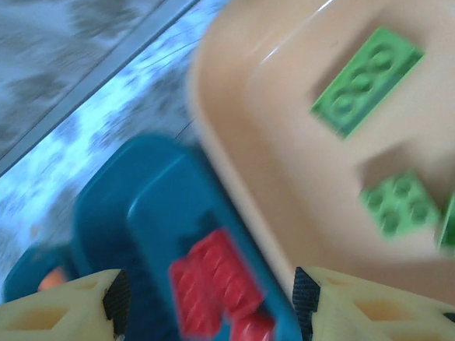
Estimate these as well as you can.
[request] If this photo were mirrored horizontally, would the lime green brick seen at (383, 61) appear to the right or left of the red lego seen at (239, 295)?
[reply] left
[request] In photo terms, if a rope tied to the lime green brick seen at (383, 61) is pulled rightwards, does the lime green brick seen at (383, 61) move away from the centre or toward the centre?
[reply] away from the centre
